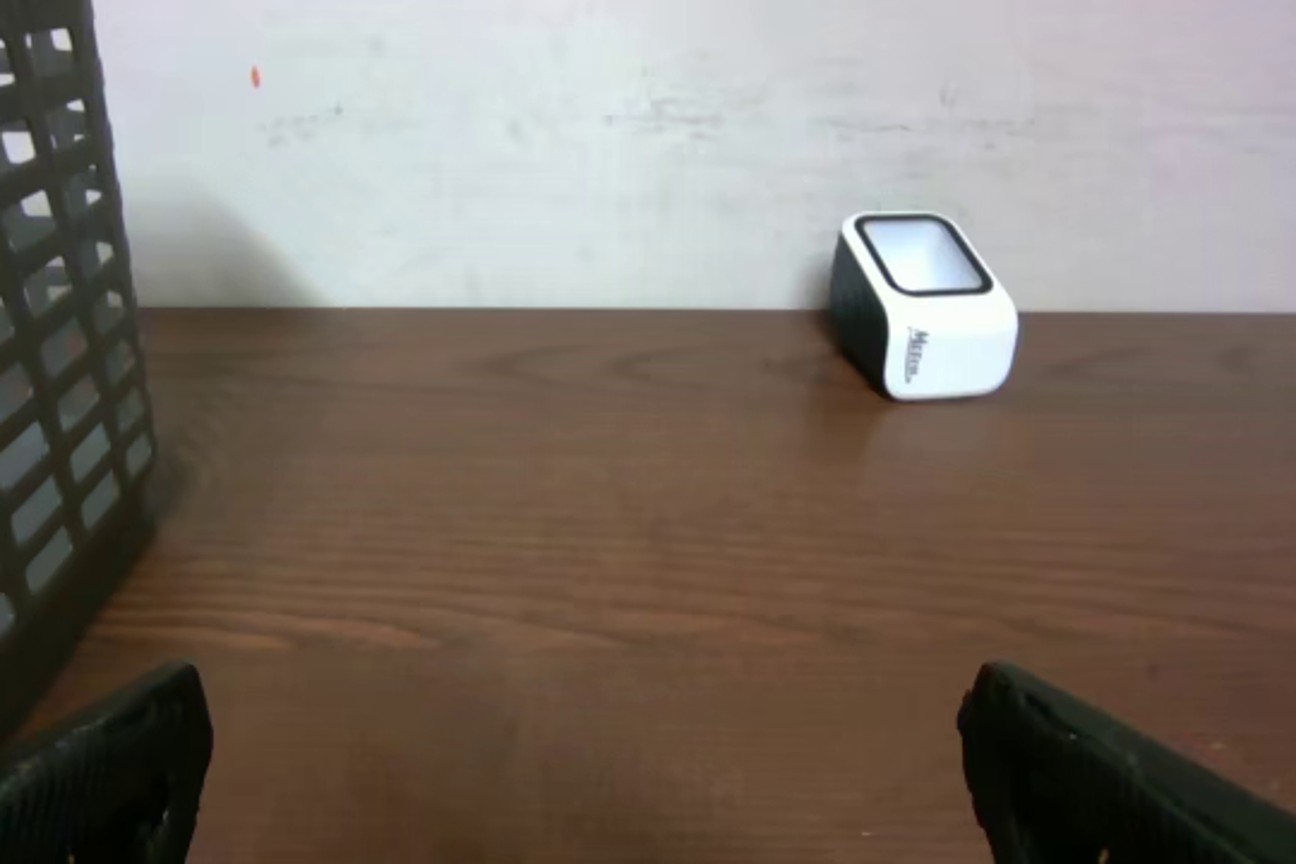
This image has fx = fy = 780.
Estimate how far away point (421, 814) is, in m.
0.26
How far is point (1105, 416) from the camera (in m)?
0.49
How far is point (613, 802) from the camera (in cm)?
26.1
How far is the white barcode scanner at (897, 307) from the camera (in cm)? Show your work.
Actual span: about 11.5 cm
Endpoints: (831, 307), (1014, 307)
Span in pixels = 1014 - 831 = 183 px
Depth = focal length * actual span / span in pixels = 780 * 11.5 / 183 = 49.0 cm
